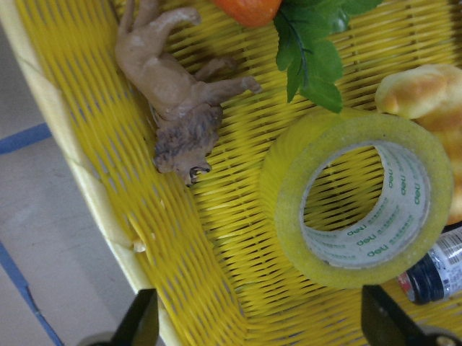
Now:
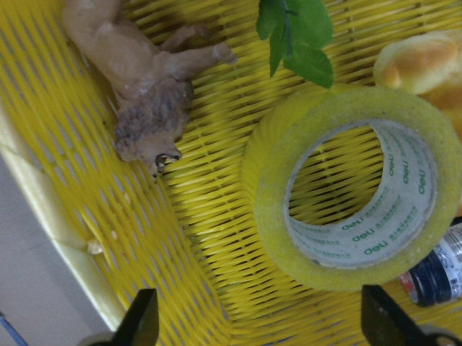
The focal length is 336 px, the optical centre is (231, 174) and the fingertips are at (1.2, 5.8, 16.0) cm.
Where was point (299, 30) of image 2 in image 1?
[314, 66]
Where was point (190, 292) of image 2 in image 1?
[212, 289]
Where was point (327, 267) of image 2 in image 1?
[336, 267]
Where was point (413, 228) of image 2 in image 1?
[410, 234]
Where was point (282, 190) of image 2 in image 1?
[298, 200]
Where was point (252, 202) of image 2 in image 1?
[271, 209]
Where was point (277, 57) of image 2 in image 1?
[294, 87]
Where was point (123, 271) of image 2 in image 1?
[159, 268]
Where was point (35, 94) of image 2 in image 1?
[94, 116]
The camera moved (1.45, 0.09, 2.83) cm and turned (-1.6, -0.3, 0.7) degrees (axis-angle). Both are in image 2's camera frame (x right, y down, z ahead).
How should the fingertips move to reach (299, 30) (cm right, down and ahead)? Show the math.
Match in image 1: (314, 66)
Lens distortion: small
Corrected for the turn = (314, 66) rotated by (1.6, 0.3, -0.7) degrees = (315, 54)
Disparity in y = 54 - 30 = 24 px
Pixels from centre = 54 - 174 = -120 px
Depth = (focal length * move down - pixels from centre * move ahead) / disparity = (336 * 0.09 - (-120) * 2.83) / 24 = (30.24 - (-339.6)) / 24 = 369.84 / 24 = 15.4 cm
Right of the camera = (x - centre x) * depth / focal length = (299 - 231) * 15.4 / 336 = 3.1 cm
Down from the camera = (y - centre y) * depth / focal length = (30 - 174) * 15.4 / 336 = -6.6 cm
From the fingertips = (right, down, depth) - fingertips = (3.1, -6.6, 15.4) - (1.2, 5.8, 16.0) = (1.9, -12.4, -0.6) cm
Would the fingertips close on that exact spot? no
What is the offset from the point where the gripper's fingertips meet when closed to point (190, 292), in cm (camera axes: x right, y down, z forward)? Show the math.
Match in image 1: (212, 289)
Lens distortion: small
Corrected for the turn = (212, 289) rotated by (1.6, 0.3, -0.7) degrees = (215, 279)
Disparity in x = 215 - 190 = 25 px
Pixels from centre = 215 - 231 = -16 px
Depth = (focal length * move right - pixels from centre * move ahead) / disparity = (336 * 1.45 - (-16) * 2.83) / 25 = (487.2 - (-45.28)) / 25 = 532.48 / 25 = 21.3 cm
Right of the camera = (x - centre x) * depth / focal length = (190 - 231) * 21.3 / 336 = -2.6 cm
Down from the camera = (y - centre y) * depth / focal length = (292 - 174) * 21.3 / 336 = 7.5 cm
From the fingertips = (right, down, depth) - fingertips = (-2.6, 7.5, 21.3) - (1.2, 5.8, 16.0) = (-3.8, 1.7, 5.3) cm
Would the fingertips close on that exact spot? no
